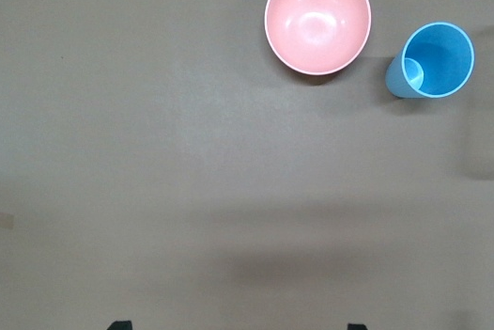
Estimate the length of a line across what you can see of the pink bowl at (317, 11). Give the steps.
Real span: about 13.5 cm
Edge pixels: (265, 23), (370, 23)
Apparent span = 370 - 265 = 105 px
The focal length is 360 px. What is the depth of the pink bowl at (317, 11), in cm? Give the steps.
Depth = focal length * real span / apparent span = 360 * 13.5 / 105 = 46.3 cm
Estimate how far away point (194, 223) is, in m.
0.550
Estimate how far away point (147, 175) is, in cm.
54.0
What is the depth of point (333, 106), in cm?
52.4
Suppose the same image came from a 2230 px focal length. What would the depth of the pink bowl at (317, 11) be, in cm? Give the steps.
Depth = focal length * real span / apparent span = 2230 * 13.5 / 105 = 286.7 cm
